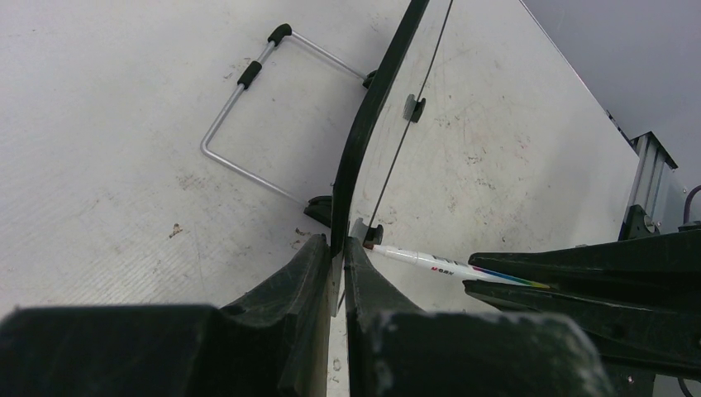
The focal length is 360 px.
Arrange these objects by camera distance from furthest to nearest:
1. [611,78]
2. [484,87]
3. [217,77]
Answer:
1. [611,78]
2. [484,87]
3. [217,77]

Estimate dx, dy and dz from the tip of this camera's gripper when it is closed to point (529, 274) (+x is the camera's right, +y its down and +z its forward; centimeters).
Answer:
(12.0, 2.8, 7.5)

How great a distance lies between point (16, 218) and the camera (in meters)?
0.21

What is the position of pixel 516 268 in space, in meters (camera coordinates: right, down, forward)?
(0.106, 0.041, 0.224)

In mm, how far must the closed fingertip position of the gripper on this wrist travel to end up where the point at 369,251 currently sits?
181

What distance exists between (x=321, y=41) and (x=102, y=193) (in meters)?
0.25

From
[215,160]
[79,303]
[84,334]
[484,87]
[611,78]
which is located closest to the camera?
[84,334]

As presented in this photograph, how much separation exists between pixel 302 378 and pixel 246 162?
0.25 metres

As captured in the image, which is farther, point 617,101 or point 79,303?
point 617,101

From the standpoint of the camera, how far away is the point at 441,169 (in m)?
0.40

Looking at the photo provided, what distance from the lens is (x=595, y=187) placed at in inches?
21.68

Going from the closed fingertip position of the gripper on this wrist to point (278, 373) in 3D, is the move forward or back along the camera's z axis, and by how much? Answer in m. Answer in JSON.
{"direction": "back", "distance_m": 0.092}

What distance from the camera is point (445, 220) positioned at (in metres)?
0.38

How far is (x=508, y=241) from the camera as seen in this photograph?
0.42 meters

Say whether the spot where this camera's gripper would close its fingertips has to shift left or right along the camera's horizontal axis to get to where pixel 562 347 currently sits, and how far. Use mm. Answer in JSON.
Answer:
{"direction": "right", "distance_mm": 25}

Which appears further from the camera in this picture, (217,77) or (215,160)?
(217,77)

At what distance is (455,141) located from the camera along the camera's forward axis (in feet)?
1.39

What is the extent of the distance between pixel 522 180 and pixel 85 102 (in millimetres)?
468

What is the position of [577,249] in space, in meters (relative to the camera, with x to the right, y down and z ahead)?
(0.138, 0.028, 0.214)

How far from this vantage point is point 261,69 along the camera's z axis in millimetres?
325

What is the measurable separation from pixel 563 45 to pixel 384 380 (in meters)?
0.83

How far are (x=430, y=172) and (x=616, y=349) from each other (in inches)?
9.07

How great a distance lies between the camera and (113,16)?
0.906 feet

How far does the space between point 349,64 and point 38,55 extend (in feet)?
0.84

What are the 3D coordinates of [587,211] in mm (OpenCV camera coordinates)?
(350, 12, 520)

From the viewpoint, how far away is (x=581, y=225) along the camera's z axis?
1.647 feet
